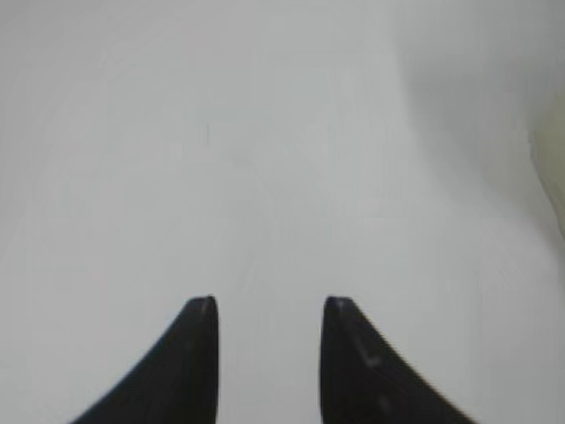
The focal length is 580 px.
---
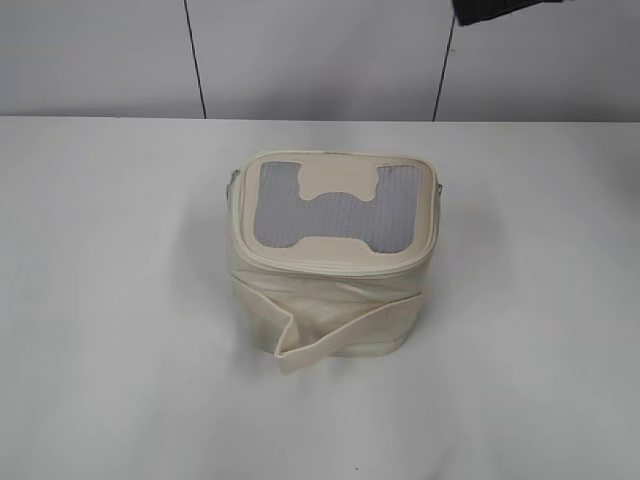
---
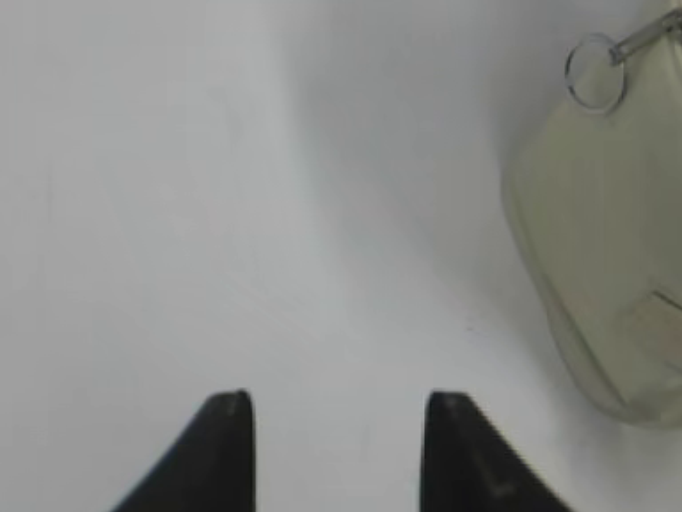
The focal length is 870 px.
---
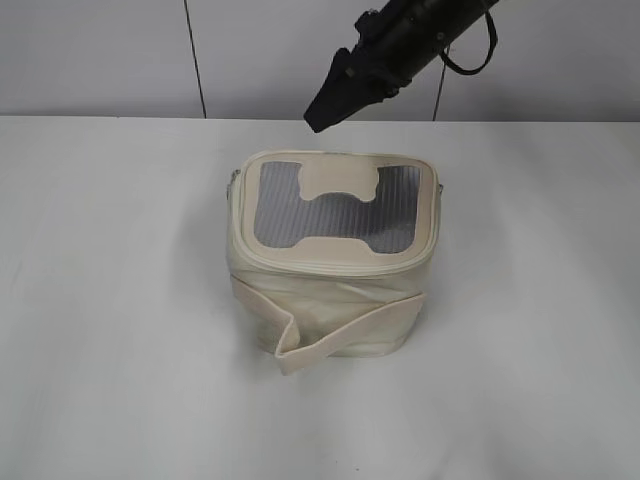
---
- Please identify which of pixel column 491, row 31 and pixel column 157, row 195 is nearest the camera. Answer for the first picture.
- pixel column 157, row 195
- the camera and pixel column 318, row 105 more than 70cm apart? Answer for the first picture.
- no
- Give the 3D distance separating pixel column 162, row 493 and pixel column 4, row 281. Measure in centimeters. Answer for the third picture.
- approximately 27.0cm
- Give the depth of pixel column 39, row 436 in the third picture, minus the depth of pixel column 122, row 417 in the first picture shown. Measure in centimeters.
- 23.9cm
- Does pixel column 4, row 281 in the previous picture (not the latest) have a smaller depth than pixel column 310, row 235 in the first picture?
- yes
